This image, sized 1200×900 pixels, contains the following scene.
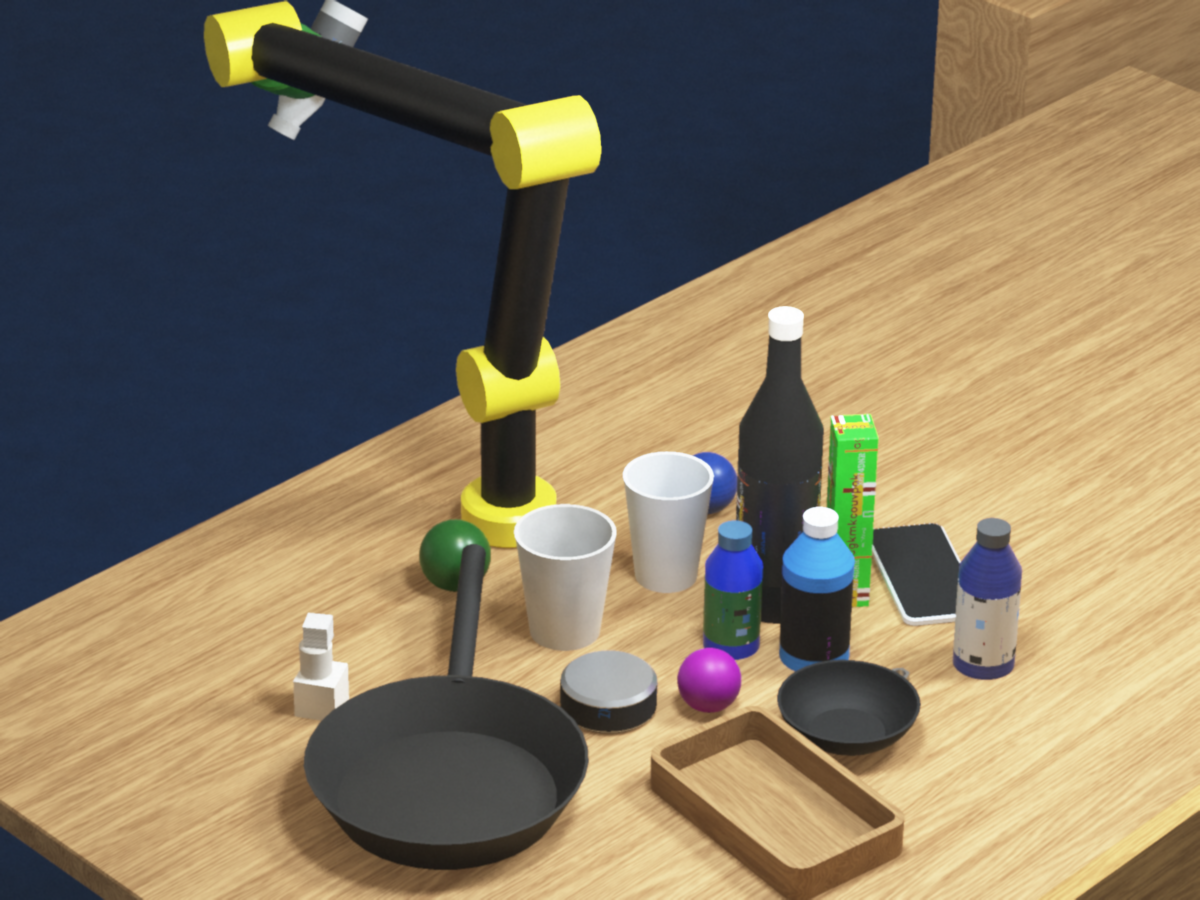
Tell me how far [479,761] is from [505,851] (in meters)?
0.142

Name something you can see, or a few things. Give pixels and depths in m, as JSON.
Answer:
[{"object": "block", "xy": [318, 631], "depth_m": 3.087}, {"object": "bowl", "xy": [849, 706], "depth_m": 3.137}]

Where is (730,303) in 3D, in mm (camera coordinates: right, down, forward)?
(138, -155, 3769)

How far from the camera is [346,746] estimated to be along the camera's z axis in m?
3.057

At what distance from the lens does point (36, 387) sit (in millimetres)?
5364

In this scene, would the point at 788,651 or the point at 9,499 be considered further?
the point at 9,499

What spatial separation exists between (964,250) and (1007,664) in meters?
0.804

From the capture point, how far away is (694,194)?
5.921 m

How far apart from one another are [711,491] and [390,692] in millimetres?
440

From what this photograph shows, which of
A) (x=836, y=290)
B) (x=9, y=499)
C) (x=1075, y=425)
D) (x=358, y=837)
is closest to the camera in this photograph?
(x=358, y=837)

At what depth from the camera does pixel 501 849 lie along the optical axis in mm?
2931

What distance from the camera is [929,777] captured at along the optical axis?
10.031ft

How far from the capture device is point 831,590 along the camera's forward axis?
314.1 centimetres

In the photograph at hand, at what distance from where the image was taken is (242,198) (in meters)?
5.895

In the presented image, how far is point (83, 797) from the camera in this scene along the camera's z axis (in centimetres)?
302.3

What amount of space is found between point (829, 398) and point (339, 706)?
757 millimetres

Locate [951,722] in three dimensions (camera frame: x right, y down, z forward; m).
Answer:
(0.308, 0.239, 3.126)

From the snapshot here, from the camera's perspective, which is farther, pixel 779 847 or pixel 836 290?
pixel 836 290
